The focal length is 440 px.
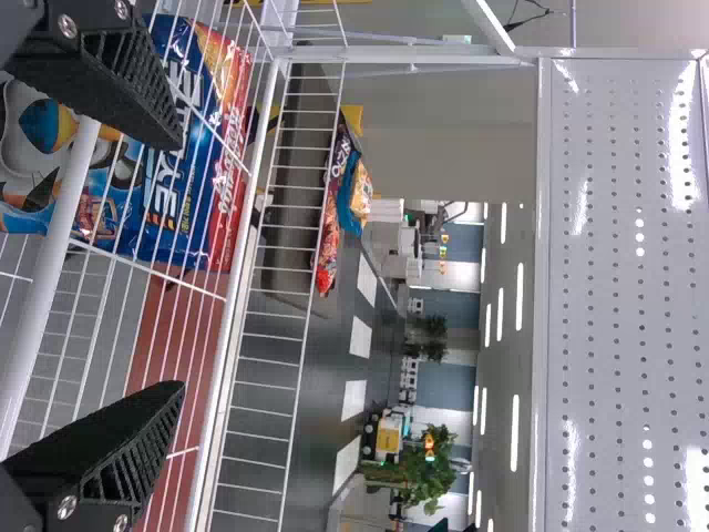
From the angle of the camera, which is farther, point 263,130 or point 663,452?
point 263,130

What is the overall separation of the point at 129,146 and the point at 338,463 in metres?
5.977

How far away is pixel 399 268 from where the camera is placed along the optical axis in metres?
7.870

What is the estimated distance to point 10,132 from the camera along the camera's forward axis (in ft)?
1.395

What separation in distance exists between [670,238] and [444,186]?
73.07 inches

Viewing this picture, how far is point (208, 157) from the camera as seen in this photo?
48.6cm

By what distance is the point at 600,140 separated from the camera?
48.9cm

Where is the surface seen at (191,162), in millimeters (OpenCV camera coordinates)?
(-185, -111, 479)

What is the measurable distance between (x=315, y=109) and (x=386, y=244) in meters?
5.341

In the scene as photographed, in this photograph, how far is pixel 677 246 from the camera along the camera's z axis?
443 millimetres

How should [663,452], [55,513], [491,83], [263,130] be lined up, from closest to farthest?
1. [55,513]
2. [663,452]
3. [263,130]
4. [491,83]

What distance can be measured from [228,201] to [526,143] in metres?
1.603

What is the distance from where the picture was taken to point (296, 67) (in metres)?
1.262

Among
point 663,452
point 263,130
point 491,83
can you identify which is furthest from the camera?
point 491,83

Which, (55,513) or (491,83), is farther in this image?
(491,83)

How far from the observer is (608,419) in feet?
1.376

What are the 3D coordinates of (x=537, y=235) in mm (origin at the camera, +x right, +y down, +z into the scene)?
(193, -30, 472)

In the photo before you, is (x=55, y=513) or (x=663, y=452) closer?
(x=55, y=513)

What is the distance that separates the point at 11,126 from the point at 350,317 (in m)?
5.621

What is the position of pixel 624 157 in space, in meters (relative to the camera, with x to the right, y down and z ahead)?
(0.292, -0.117, 0.478)

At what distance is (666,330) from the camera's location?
0.429 meters

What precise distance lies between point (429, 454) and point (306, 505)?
3.731 m

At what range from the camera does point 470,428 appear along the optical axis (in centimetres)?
836.5
